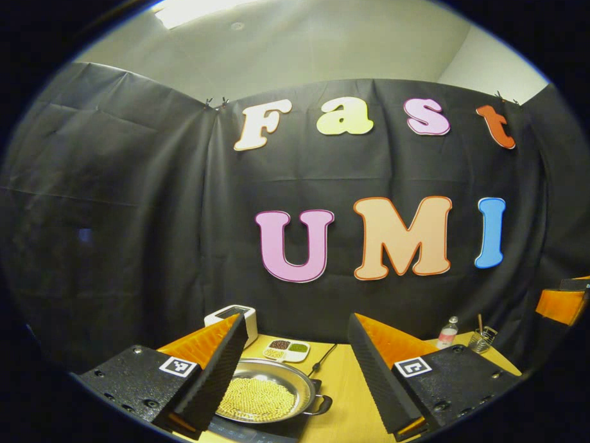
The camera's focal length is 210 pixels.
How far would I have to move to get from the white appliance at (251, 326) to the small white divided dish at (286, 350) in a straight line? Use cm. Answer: 17.7 centimeters.
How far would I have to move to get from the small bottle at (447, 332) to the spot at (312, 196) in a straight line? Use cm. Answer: 72.9 centimeters.
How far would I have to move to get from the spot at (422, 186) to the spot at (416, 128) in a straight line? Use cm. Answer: 29.0 centimeters.
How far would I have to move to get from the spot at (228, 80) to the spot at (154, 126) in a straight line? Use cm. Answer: 74.3 centimeters.
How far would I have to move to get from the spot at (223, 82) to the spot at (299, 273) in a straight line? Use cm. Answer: 145.2 centimeters.
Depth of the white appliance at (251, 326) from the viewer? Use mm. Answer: 681 millimeters.
